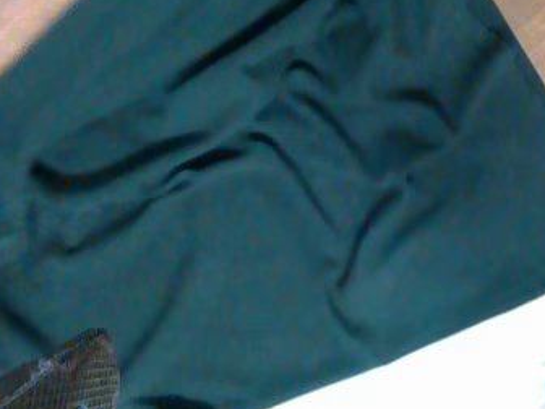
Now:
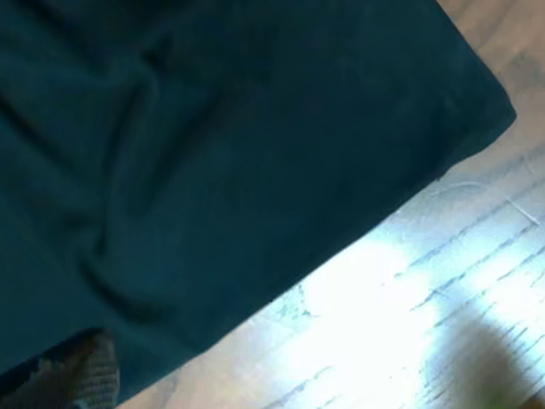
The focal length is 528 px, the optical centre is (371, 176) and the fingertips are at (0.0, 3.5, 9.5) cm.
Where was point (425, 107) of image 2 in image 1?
out of view
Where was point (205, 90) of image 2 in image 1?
[431, 198]
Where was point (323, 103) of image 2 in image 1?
[503, 218]
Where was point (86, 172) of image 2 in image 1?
[345, 235]
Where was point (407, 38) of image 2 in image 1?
out of view
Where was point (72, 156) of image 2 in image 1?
[338, 223]
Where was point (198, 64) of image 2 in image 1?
[431, 182]
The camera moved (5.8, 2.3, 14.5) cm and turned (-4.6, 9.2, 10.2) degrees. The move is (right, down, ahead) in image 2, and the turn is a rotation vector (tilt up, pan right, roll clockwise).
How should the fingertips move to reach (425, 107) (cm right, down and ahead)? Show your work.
In image 1: out of view, so can't triangulate
Depth by eye ≈ 25.7 cm
Right of the camera = (x - centre x) · depth / focal length = (425 - 371) · 25.7 / 528 = 2.6 cm
Down from the camera = (y - centre y) · depth / focal length = (107 - 176) · 25.7 / 528 = -3.4 cm
Offset = (right, down, depth) - fingertips = (2.6, -3.4, 25.7) - (0.0, 3.5, 9.5) = (2.6, -6.9, 16.2) cm
Would closing now pinch that exact spot? no
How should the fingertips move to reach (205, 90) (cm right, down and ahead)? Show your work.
In image 1: (431, 198)
Lens distortion: small
Corrected for the turn = (431, 198) rotated by (4.6, -9.2, -10.2) degrees = (346, 152)
Parallax in x = 346 - 205 = 141 px
Pixels from centre = 346 - 371 = -25 px
Depth = (focal length · move right - pixels from centre · move ahead) / parallax = (528 · 5.8 - (-25) · 14.5) / 141 = (3062.4 - (-362.5)) / 141 = 3424.9 / 141 = 24.3 cm
Right of the camera = (x - centre x) · depth / focal length = (205 - 371) · 24.3 / 528 = -7.6 cm
Down from the camera = (y - centre y) · depth / focal length = (90 - 176) · 24.3 / 528 = -4.0 cm
Offset = (right, down, depth) - fingertips = (-7.6, -4.0, 24.3) - (0.0, 3.5, 9.5) = (-7.6, -7.5, 14.8) cm
Would closing now pinch that exact spot? no
